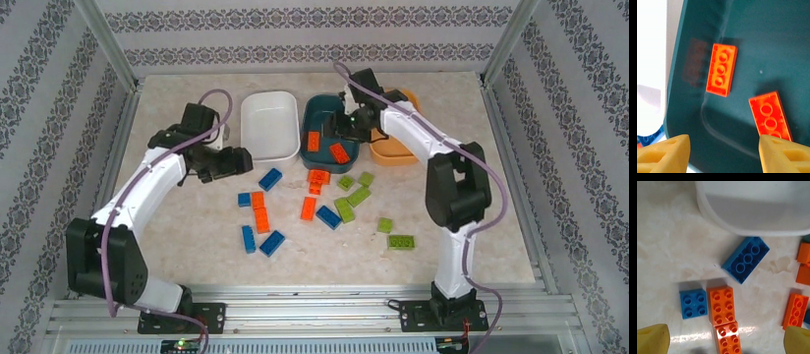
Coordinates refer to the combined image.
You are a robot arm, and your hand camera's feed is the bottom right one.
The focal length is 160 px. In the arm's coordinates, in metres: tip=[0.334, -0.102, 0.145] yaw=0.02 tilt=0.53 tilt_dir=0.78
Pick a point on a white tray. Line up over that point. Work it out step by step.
White tray: at (762, 228)
Where the gripper would land: (690, 292)
Gap right in the image ≈ 0.068 m
Gap up in the image ≈ 0.074 m
Image right, in the arm's axes = (cos(yaw), sin(yaw)) = (cos(0.02), sin(0.02)) = (1.000, 0.020)
Image up, in the arm's axes = (-sin(yaw), cos(yaw)) = (-0.020, 1.000)
Move = gap right * image right + gap up * image up = 0.068 * (1.000, 0.020) + 0.074 * (-0.020, 1.000) = (0.067, 0.075) m
Goal = tip + move = (0.334, -0.102) + (0.067, 0.075) = (0.401, -0.027) m
Distance to move = sqrt(0.067^2 + 0.075^2) = 0.101 m
Lined up before the move (within 0.02 m)? 0.101 >= 0.02, so no
